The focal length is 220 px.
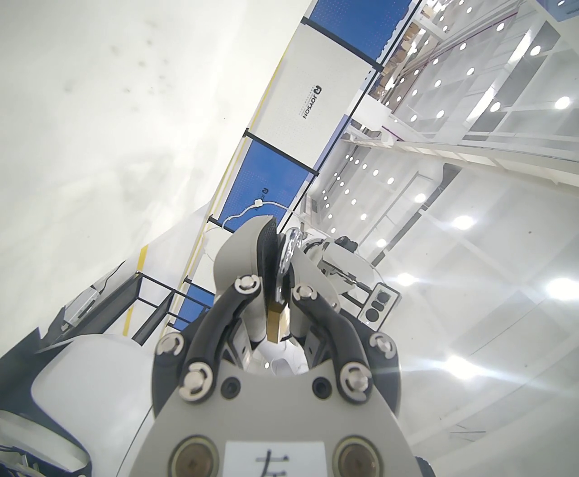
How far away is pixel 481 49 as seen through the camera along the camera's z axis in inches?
264.38

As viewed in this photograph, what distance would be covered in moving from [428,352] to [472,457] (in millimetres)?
2628

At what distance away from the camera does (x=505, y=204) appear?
554.9 cm

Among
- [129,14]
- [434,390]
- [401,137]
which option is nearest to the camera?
[129,14]

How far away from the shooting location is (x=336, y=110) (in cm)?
258.5

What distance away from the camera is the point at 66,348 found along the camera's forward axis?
0.39 metres

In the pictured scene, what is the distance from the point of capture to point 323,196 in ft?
40.72

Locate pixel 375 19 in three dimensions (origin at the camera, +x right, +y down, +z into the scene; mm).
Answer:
(982, -2304, 2099)

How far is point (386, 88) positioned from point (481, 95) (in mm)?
5070

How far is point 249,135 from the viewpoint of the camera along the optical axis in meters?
2.92

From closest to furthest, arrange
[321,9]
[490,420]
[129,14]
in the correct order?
1. [129,14]
2. [321,9]
3. [490,420]

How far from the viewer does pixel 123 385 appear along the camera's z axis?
0.39 metres

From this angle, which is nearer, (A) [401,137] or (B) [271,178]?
(B) [271,178]

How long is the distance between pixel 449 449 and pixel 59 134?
28.722 feet

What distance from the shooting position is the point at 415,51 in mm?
9536

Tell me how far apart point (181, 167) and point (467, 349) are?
799.2 centimetres

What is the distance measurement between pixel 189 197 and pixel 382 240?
9762mm

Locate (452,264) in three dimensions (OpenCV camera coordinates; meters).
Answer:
(5.325, 0.813, 6.549)

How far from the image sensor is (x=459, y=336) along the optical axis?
5799mm

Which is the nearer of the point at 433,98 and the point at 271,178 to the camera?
the point at 271,178

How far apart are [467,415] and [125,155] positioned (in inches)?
327.70

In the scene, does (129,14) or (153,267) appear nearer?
(129,14)

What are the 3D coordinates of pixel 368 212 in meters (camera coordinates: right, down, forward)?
(4.078, -1.238, 10.129)
